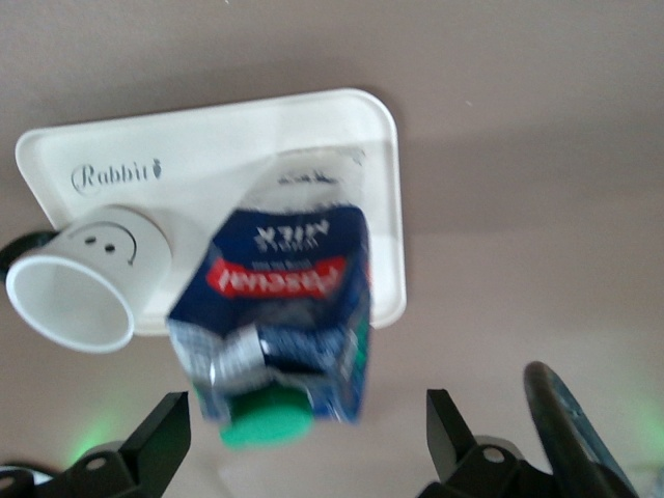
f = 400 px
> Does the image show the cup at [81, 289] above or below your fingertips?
above
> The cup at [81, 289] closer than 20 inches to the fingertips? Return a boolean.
true
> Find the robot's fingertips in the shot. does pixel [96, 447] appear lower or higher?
lower
